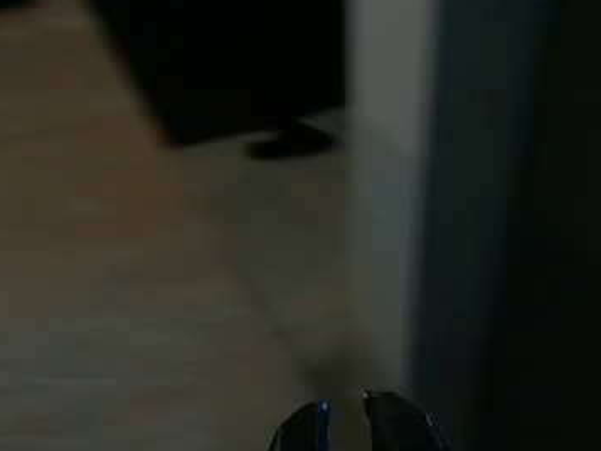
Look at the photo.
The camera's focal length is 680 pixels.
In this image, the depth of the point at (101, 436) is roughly 6 inches.
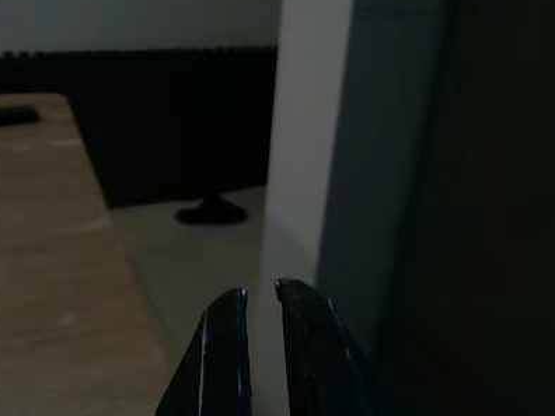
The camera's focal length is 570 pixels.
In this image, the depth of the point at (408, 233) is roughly 31 inches.
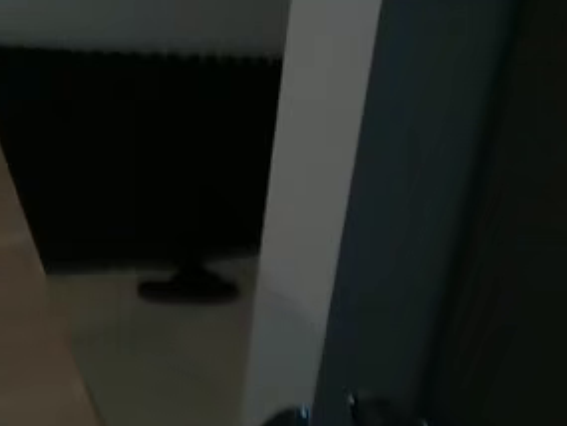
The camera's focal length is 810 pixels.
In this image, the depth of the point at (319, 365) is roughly 30 inches.
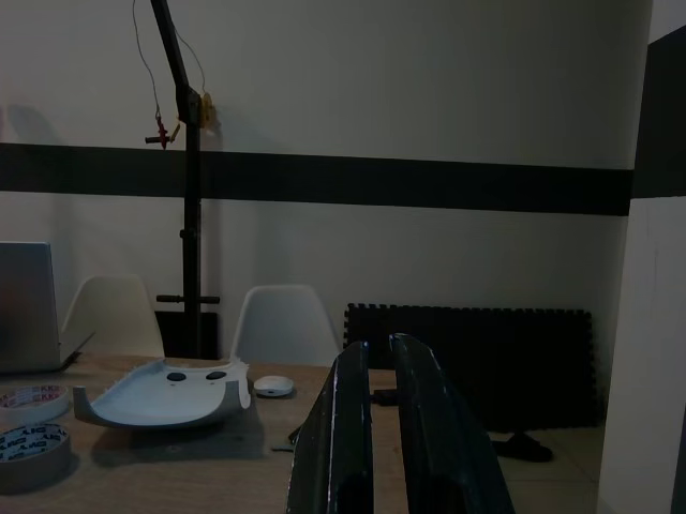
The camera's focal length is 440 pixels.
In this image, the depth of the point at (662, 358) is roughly 24 inches.
